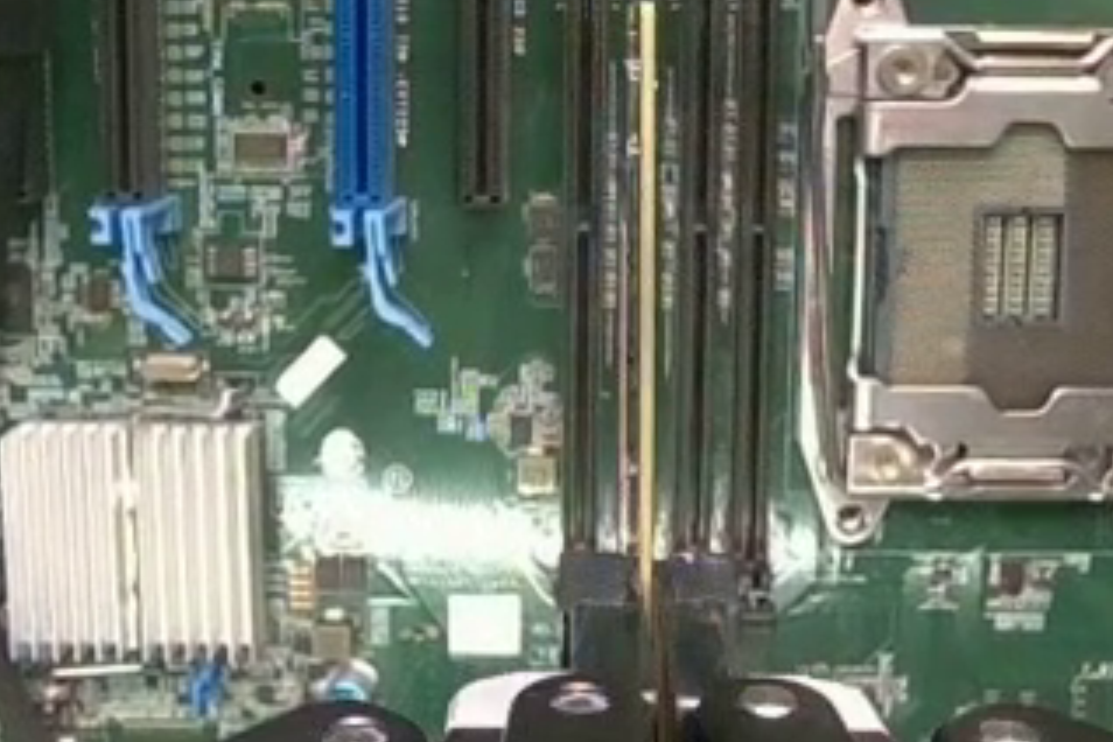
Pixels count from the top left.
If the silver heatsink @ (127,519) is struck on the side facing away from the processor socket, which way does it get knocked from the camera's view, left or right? right
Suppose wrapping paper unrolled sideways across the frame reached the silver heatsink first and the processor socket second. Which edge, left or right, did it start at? left
